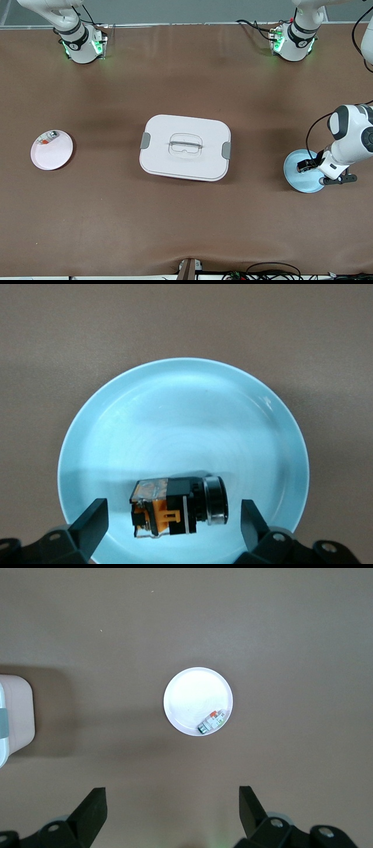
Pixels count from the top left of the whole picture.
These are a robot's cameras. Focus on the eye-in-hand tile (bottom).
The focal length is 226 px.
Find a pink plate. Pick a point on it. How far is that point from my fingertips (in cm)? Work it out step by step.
Where the fingertips would meet: at (172, 791), depth ≈ 16.4 cm
Pink plate: at (198, 701), depth ≈ 61.2 cm
Forward = object depth − fingertip depth = 61.2 − 16.4 = 44.8 cm
Right of the fingertips ≈ 4.0 cm
Down from the fingertips ≈ -7.9 cm
Total distance = √(forward² + right² + down²) = √(44.8² + 4.0² + (-7.9)²) = 45.7 cm
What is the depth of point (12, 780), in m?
0.654
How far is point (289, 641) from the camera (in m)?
0.590
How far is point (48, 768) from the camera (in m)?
0.648
